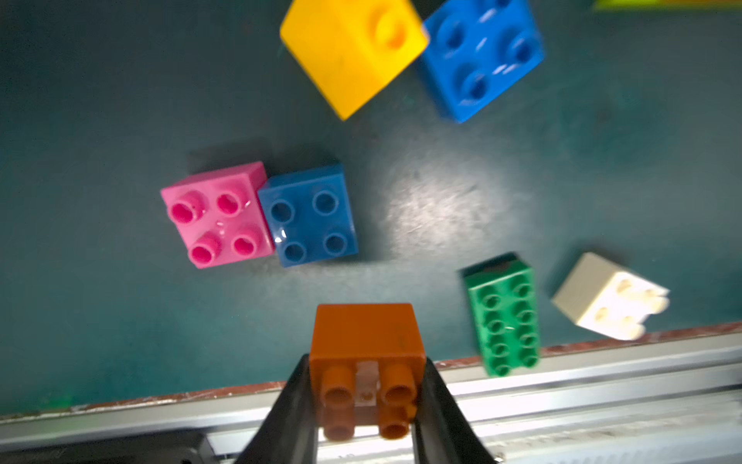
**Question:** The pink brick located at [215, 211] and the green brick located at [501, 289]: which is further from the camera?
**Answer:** the green brick

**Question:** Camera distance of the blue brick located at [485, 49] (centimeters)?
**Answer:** 8.4 cm

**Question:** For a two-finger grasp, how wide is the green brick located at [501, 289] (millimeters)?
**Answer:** 32 mm

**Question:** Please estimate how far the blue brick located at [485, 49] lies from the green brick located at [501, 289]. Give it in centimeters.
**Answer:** 10.1 cm

